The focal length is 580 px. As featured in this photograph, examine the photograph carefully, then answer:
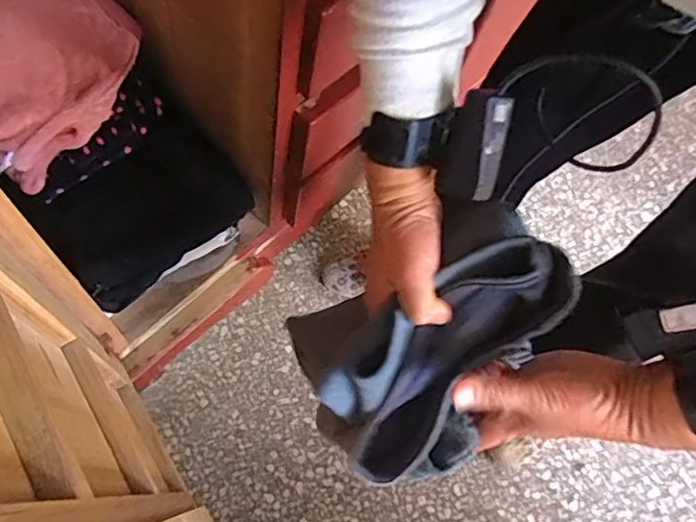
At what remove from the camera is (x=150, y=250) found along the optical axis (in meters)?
0.765

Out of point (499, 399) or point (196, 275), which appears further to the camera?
point (196, 275)

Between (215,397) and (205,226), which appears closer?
(205,226)

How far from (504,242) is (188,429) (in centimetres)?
74.7

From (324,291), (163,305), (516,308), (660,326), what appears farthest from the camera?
(324,291)

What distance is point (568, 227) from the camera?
4.112ft

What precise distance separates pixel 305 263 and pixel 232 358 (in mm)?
232

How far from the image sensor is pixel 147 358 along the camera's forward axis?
2.775 feet

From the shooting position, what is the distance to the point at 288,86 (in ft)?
2.078

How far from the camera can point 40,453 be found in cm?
28.3

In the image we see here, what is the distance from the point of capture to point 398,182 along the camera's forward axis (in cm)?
42.1

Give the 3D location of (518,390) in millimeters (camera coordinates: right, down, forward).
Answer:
(108, 85, 402)

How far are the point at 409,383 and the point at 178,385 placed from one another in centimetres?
68.1

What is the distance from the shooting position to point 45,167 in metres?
0.703

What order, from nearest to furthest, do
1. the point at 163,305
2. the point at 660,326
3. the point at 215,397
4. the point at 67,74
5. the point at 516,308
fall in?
1. the point at 660,326
2. the point at 516,308
3. the point at 67,74
4. the point at 163,305
5. the point at 215,397

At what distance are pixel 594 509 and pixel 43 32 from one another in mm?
1135

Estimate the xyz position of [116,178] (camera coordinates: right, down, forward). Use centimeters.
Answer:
(-33.7, -12.1, 79.4)

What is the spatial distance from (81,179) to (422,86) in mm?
568

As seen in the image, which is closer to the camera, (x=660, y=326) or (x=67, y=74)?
(x=660, y=326)

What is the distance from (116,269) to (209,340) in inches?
13.31

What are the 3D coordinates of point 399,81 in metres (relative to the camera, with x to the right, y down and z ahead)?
(0.031, -0.118, 0.387)

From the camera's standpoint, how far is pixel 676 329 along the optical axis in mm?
384

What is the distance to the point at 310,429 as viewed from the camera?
1018 millimetres
